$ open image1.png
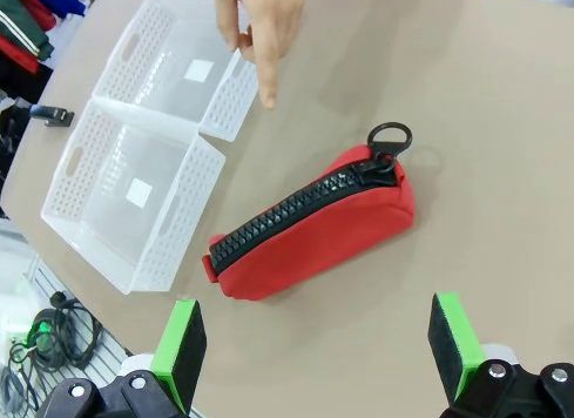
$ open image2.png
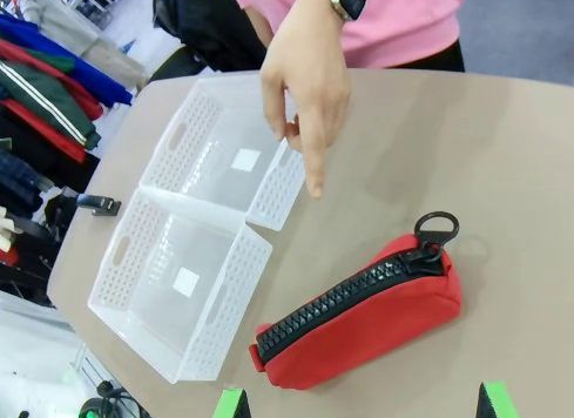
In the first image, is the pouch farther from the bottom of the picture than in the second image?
Yes.
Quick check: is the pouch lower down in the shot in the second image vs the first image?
Yes.
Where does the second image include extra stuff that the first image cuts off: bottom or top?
Top.
